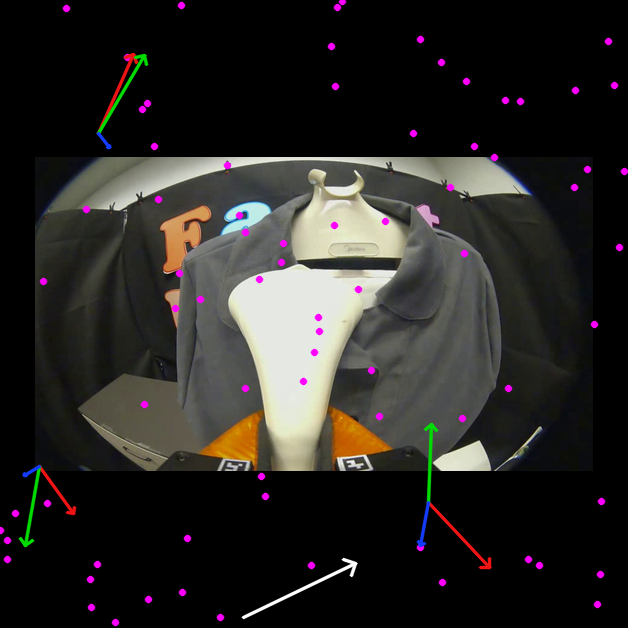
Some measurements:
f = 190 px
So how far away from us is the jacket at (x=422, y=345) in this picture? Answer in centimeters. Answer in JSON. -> {"estimate_cm": 19.4}
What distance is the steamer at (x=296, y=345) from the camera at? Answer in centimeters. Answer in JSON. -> {"estimate_cm": 11.4}
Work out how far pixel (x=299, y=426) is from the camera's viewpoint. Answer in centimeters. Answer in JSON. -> {"estimate_cm": 9.6}
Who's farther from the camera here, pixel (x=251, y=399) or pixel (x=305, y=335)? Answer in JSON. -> {"estimate": "pixel (x=251, y=399)"}
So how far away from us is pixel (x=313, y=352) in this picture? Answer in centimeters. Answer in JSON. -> {"estimate_cm": 11.4}
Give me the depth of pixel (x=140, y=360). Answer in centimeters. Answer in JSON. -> {"estimate_cm": 76.7}
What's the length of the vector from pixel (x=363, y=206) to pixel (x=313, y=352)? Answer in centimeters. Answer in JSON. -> {"estimate_cm": 20.1}
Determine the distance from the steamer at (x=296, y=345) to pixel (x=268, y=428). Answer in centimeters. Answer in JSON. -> {"estimate_cm": 6.4}
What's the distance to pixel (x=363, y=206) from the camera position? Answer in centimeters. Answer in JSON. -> {"estimate_cm": 19.3}
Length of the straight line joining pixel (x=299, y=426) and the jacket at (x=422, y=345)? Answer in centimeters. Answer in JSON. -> {"estimate_cm": 16.9}
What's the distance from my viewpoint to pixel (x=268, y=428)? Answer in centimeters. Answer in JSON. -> {"estimate_cm": 9.8}
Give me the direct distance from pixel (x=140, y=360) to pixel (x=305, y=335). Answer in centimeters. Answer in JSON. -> {"estimate_cm": 124.9}
